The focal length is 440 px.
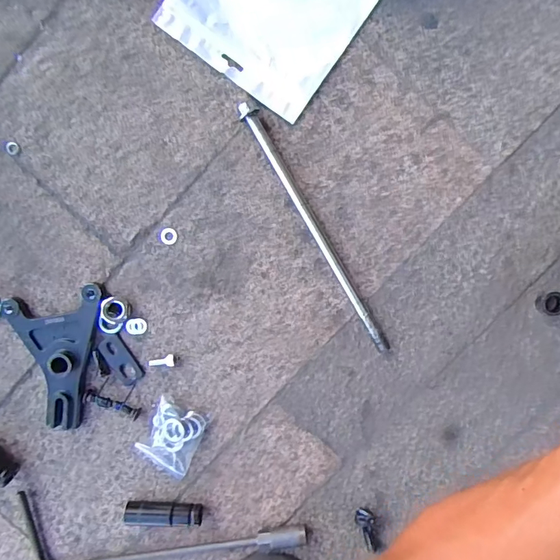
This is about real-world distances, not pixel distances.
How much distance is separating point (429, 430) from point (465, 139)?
28.4 centimetres

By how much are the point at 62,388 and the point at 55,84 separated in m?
0.292

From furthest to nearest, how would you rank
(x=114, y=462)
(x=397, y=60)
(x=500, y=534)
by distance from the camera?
(x=114, y=462)
(x=397, y=60)
(x=500, y=534)

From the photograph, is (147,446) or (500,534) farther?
(147,446)

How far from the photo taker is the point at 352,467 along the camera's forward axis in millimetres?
453

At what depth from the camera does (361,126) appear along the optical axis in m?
0.416

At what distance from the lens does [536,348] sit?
17.07 inches

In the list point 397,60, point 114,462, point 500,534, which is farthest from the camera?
point 114,462

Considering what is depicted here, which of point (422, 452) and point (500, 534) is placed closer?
point (500, 534)

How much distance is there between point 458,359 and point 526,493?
0.219 metres

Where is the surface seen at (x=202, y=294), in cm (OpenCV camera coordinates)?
(-7.7, 1.5, 44.1)

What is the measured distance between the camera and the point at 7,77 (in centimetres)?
42.5

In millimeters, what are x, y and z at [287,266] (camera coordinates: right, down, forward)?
(7, -13, 435)

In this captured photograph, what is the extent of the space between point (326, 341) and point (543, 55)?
0.328 metres

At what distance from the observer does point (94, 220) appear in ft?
1.438

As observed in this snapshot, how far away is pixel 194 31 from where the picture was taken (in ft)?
1.329

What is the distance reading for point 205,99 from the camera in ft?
1.371

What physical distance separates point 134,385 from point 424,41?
429 mm

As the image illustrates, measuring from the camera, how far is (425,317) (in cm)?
43.4

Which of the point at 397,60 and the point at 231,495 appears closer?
the point at 397,60

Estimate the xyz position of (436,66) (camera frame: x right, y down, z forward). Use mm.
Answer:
(143, -195, 406)

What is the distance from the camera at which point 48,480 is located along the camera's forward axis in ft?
1.526

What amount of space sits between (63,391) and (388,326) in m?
0.325
